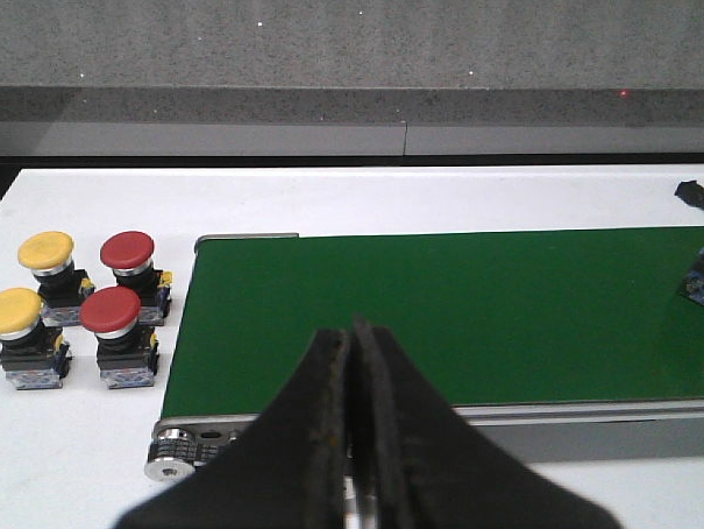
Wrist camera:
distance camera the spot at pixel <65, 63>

57.8 centimeters

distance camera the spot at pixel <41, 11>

67.7 centimeters

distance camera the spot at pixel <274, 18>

67.3 centimeters

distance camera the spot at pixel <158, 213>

56.3 centimeters

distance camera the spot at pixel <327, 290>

40.3 centimeters

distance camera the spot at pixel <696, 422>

35.7 centimeters

